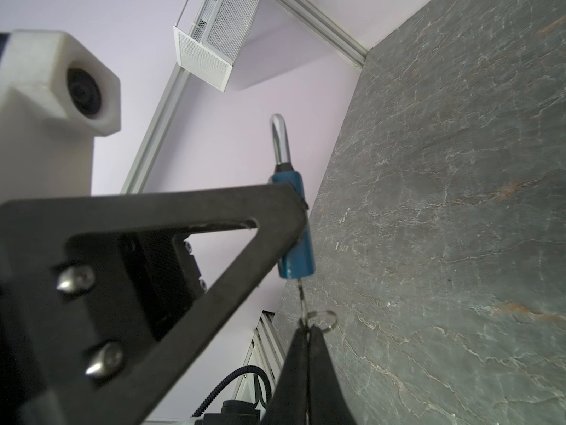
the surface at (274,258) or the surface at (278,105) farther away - The surface at (278,105)
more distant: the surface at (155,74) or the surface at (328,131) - The surface at (328,131)
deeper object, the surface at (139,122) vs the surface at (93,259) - The surface at (139,122)
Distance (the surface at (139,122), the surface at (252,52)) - 30.0 cm
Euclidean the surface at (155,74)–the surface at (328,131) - 42.2 cm
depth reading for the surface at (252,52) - 58.5 cm
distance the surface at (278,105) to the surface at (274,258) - 60.3 cm
